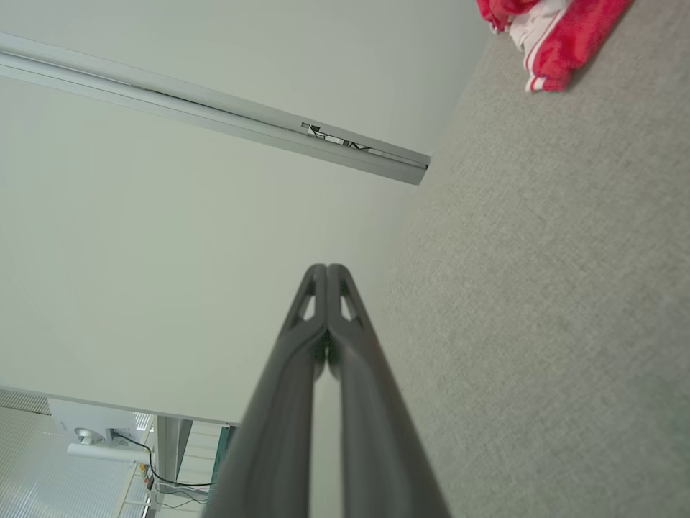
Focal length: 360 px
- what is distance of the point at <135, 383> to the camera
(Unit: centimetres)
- 103.2 cm
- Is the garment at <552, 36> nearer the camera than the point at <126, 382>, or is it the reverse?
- the garment at <552, 36>
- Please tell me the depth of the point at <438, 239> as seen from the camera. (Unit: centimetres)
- 32.0 cm
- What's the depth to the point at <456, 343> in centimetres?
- 25.4 cm
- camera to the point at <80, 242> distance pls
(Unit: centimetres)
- 75.2 cm
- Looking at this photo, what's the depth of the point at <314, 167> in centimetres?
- 69.4 cm
